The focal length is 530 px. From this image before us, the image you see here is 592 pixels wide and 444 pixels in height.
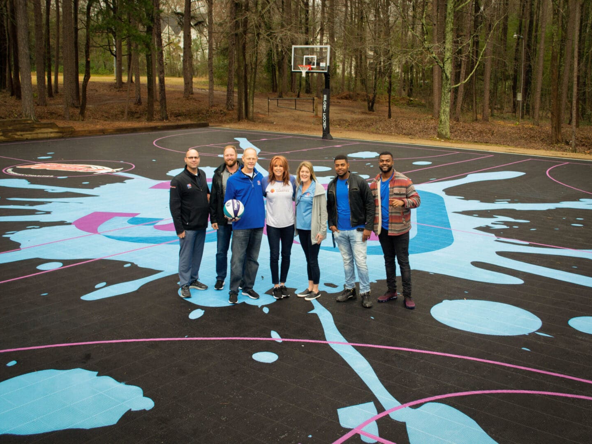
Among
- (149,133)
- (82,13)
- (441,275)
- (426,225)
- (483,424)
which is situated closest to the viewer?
(483,424)

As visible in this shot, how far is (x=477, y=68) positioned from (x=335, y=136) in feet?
77.7

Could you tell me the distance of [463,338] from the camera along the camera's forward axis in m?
5.61

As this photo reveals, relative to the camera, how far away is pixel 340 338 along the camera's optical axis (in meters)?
5.56

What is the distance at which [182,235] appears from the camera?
648cm

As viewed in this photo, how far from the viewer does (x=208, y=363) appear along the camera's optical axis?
5021mm

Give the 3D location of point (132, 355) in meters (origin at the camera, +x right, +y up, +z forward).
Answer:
(-1.59, -1.30, 5.14)

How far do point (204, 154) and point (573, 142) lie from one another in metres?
16.8

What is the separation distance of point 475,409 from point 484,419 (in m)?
0.13

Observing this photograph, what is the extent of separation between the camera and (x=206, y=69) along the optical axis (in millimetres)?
62537

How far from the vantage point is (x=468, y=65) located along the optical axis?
4106 cm

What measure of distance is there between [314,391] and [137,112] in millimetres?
32402

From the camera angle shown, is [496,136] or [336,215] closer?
[336,215]

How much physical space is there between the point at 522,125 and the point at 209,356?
35.5 meters

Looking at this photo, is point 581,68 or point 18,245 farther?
point 581,68

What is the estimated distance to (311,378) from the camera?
479cm

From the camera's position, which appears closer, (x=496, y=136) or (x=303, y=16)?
(x=496, y=136)

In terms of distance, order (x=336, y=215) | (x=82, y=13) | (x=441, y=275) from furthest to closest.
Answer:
(x=82, y=13), (x=441, y=275), (x=336, y=215)

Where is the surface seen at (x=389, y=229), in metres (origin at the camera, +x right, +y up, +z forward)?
(1.10, -0.08, 6.21)

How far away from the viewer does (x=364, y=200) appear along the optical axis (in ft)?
20.3

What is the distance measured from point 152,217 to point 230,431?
746cm

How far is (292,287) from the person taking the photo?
23.4 ft

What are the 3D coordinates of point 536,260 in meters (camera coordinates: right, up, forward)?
(3.83, -0.61, 8.42)
